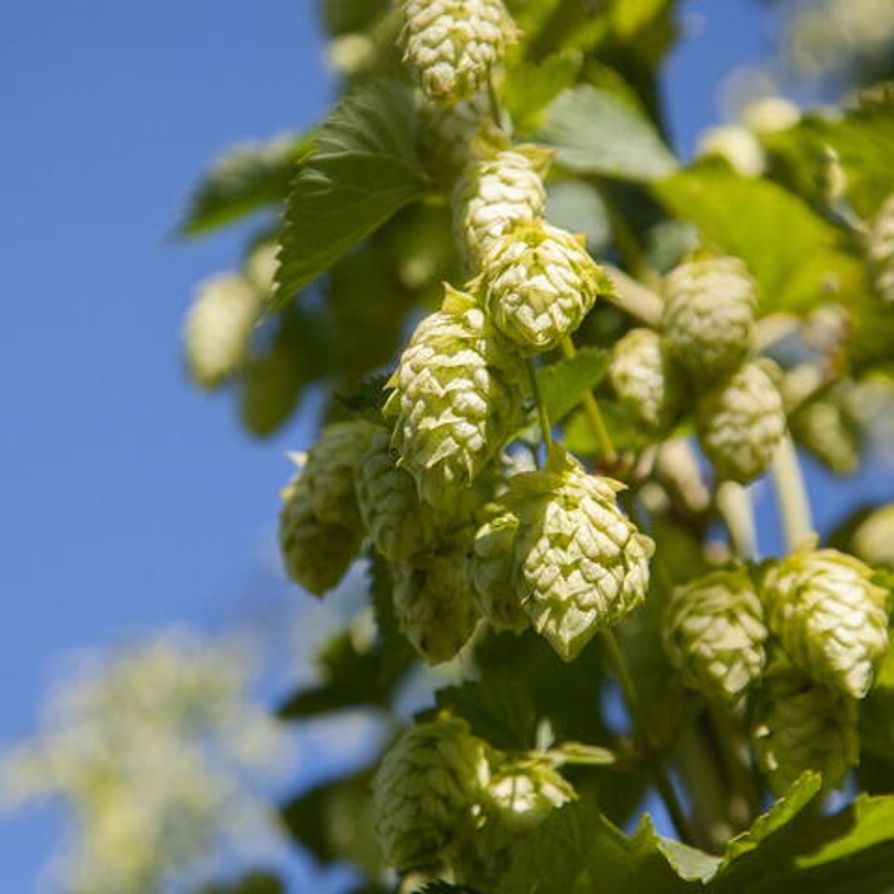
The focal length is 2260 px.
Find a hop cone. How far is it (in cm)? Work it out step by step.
Pixel: (453, 399)
Edge pixels: (438, 507), (466, 295)
Apparent size = √((466 − 438)² + (507 − 295)²) = 214 px
True size ≈ 3.5 cm
Distance = focal length × true size ÷ apparent size = 2260 × 3.5 ÷ 214 = 37.0 cm
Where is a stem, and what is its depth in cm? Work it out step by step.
Pixel: (593, 414)
Edge pixels: (565, 339), (613, 462)
Apparent size = √((613 − 565)² + (462 − 339)²) = 132 px
True size ≈ 2.5 cm
Distance = focal length × true size ÷ apparent size = 2260 × 2.5 ÷ 132 = 42.8 cm
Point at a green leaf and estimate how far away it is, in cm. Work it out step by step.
Pixel: (351, 183)
Edge pixels: (278, 300), (406, 90)
Apparent size = √((406 − 278)² + (300 − 90)²) = 246 px
True size ≈ 4.8 cm
Distance = focal length × true size ÷ apparent size = 2260 × 4.8 ÷ 246 = 44.1 cm
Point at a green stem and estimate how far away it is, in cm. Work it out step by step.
Pixel: (792, 494)
Edge pixels: (785, 436), (798, 546)
Apparent size = √((798 − 785)² + (546 − 436)²) = 111 px
True size ≈ 2.7 cm
Distance = focal length × true size ÷ apparent size = 2260 × 2.7 ÷ 111 = 55.0 cm
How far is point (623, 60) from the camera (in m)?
0.578
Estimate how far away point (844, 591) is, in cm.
40.2
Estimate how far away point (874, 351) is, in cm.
50.2
